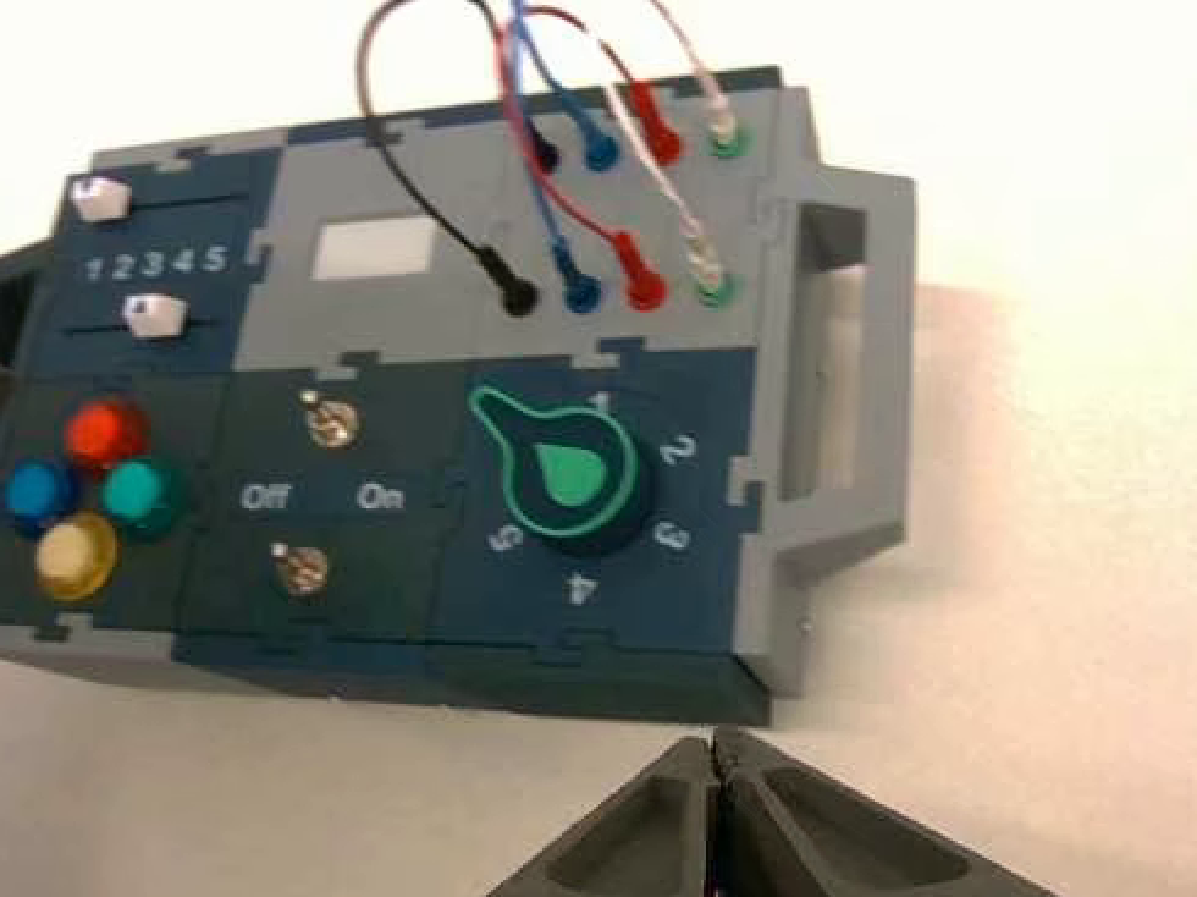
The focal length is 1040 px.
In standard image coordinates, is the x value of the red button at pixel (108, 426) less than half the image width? Yes.
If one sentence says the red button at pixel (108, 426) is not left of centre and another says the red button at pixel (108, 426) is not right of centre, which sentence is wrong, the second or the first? The first.
